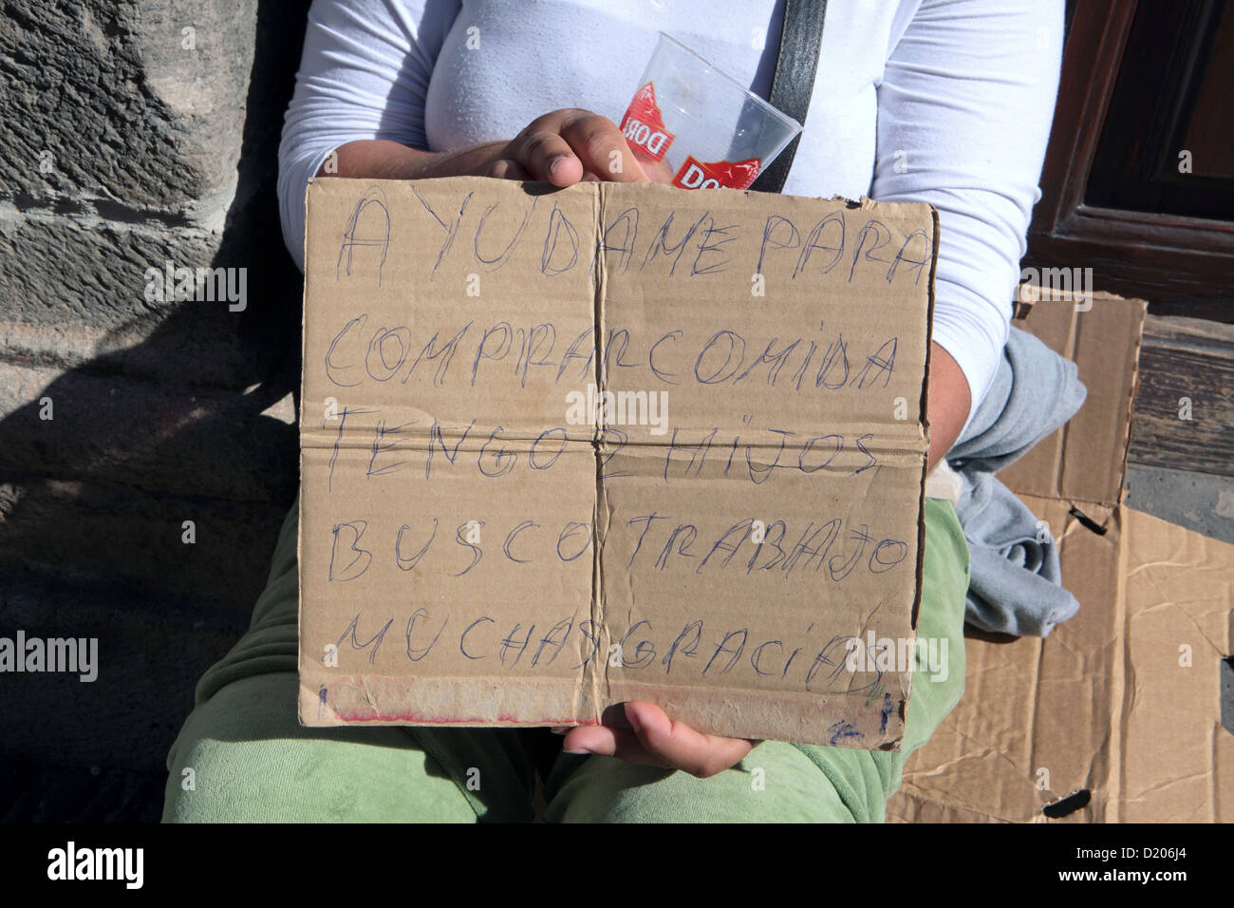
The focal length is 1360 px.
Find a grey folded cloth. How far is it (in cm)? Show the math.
Location: (999, 510)
Edge pixels: (1006, 632), (1023, 332)
Size in the image = √((1023 − 1006)² + (632 − 332)²) = 300 px
Physical size ≈ 23.3 cm
Depth = focal length × physical size ÷ size in the image = 1360 × 23.3 ÷ 300 = 105.6 cm
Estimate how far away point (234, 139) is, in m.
0.97
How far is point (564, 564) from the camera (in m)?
0.73
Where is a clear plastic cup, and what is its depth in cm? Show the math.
Location: (701, 123)
Edge pixels: (636, 91), (774, 160)
Size in the image = √((774 − 636)² + (160 − 91)²) = 154 px
Physical size ≈ 8.8 cm
Depth = focal length × physical size ÷ size in the image = 1360 × 8.8 ÷ 154 = 77.7 cm
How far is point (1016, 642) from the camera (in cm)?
109.5
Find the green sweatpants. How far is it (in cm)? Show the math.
Location: (502, 765)
Edge pixels: (169, 759), (934, 728)
Size in the image = √((934 − 169)² + (759 − 728)²) = 766 px
Physical size ≈ 44.9 cm
Depth = focal length × physical size ÷ size in the image = 1360 × 44.9 ÷ 766 = 79.7 cm
